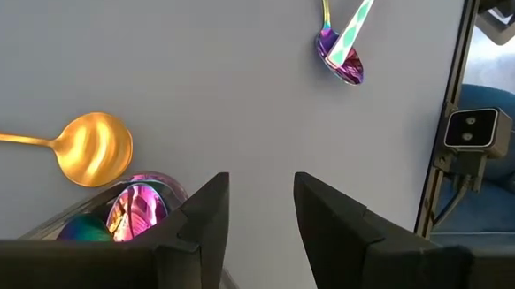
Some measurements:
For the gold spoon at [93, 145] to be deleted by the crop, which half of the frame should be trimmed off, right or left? left
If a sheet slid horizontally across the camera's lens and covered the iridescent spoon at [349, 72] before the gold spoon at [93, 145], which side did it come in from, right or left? right
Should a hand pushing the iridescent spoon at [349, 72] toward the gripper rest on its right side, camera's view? yes
